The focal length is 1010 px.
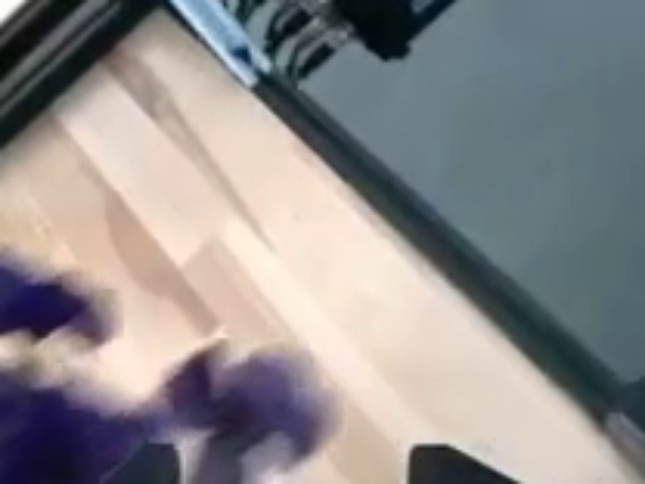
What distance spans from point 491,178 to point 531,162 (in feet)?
0.19

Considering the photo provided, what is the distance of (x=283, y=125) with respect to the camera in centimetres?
57.1

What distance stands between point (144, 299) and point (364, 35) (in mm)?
313

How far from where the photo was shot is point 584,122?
1449 mm

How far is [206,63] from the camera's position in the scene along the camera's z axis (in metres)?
0.61

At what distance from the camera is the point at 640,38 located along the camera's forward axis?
4.858 ft

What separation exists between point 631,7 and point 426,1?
83.0cm

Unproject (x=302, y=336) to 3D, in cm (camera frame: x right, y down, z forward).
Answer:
(-1.2, 4.7, 50.0)

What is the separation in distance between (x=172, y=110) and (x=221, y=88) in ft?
0.11

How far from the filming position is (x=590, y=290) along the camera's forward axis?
132.9cm

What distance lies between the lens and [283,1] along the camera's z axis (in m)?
0.73

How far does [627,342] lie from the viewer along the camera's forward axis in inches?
50.46

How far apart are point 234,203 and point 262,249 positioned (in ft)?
0.12

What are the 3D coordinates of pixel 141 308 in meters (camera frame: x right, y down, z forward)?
(-0.101, 0.037, 0.544)

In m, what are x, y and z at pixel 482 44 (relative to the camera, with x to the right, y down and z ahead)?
(0.232, -0.292, 1.565)

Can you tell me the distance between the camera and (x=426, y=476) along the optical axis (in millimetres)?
101

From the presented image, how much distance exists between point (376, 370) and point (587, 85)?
1088mm

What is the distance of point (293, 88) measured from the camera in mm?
582
